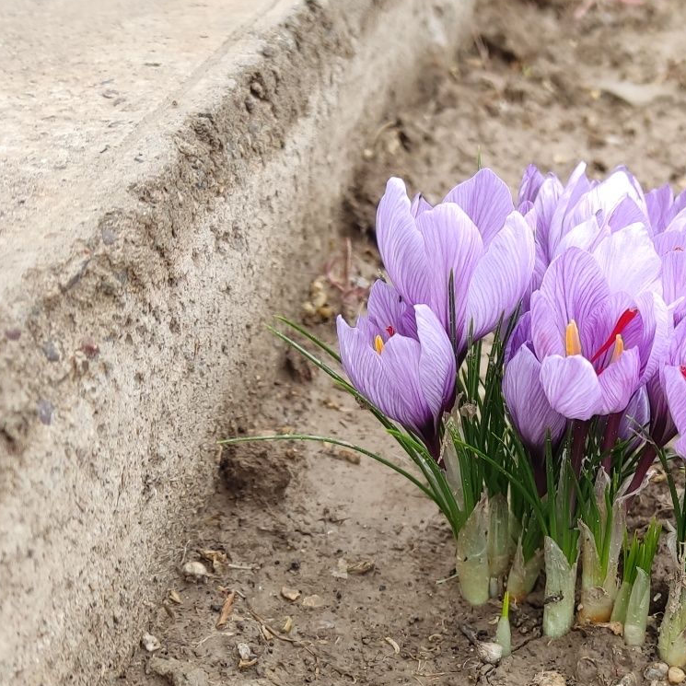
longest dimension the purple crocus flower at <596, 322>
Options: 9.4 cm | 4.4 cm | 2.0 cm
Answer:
4.4 cm
